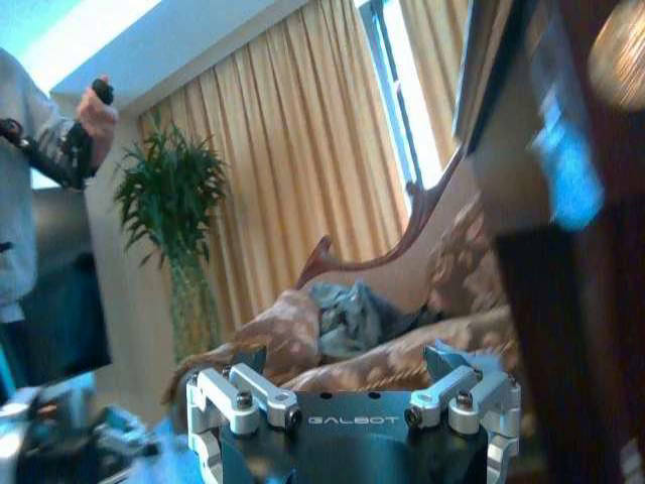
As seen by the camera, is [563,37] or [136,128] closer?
[563,37]

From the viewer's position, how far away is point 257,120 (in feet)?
9.182

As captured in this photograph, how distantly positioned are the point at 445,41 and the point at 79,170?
2338 mm

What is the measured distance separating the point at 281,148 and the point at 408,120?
3.390 feet

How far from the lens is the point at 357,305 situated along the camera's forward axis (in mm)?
1504

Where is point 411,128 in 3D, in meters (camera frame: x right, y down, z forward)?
(0.645, -0.687, 2.470)

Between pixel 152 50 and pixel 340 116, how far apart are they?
145.3 centimetres

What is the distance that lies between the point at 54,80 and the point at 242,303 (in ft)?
6.125

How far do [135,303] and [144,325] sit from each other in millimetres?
157

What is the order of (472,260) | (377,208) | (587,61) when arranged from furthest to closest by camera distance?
(377,208) → (472,260) → (587,61)

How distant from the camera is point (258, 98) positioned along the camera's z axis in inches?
109.87

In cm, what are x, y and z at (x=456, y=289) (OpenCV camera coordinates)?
(56.9, 13.1, 143.5)

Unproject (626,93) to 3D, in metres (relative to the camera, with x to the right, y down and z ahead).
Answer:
(0.170, -0.067, 0.184)

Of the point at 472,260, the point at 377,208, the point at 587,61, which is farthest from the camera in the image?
the point at 377,208

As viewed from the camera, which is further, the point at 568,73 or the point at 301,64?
the point at 301,64

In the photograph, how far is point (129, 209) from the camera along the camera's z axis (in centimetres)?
218.6

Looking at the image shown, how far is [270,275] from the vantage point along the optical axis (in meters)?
2.798

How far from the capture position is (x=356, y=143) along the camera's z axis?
2.512m

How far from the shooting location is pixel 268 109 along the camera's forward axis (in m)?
2.763

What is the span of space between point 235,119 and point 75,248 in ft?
4.618

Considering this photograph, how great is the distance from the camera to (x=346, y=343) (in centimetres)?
147.7

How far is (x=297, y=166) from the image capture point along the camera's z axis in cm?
269.1
